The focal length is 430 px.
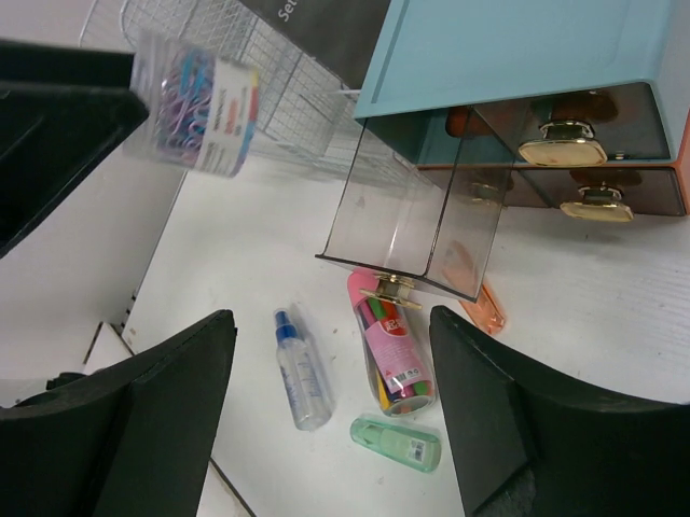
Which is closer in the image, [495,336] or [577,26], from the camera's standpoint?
[577,26]

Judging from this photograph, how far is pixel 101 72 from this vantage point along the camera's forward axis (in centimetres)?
21.4

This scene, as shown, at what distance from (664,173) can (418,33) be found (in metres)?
0.156

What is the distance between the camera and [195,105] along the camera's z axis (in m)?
0.184

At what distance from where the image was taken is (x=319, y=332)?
44.6cm

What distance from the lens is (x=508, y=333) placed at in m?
0.313

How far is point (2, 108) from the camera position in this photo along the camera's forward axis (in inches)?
6.03

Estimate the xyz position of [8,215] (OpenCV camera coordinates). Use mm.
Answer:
(-137, -19, 171)

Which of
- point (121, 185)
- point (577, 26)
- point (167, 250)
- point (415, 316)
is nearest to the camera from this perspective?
point (577, 26)

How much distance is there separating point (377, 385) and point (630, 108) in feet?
0.789

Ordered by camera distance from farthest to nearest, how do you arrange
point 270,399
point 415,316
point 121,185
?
point 121,185, point 270,399, point 415,316

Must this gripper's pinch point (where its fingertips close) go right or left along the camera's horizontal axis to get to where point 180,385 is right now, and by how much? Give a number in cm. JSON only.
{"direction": "left", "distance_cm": 3.4}

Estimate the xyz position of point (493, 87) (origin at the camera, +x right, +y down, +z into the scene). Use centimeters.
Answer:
(7.0, -8.4, 20.4)

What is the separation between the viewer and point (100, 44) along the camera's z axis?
777mm

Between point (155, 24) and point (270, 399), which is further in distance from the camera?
point (270, 399)

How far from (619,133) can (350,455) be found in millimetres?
317

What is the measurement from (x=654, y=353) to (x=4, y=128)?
0.340 m

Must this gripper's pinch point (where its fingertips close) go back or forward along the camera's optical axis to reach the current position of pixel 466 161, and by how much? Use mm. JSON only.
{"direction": "forward", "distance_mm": 74}

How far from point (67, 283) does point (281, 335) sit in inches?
24.36

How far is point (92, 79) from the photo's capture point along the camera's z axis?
8.45 inches

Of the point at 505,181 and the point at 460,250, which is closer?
the point at 460,250

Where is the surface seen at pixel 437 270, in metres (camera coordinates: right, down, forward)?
(0.046, 0.005, 0.218)

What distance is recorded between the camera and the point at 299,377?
16.20 inches

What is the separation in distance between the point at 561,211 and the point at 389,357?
16.7 centimetres

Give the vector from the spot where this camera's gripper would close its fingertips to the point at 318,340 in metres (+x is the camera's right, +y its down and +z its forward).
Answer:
(-0.024, 0.063, 0.295)

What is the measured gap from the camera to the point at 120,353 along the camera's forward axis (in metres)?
0.776

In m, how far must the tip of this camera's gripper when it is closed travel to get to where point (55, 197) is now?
0.125
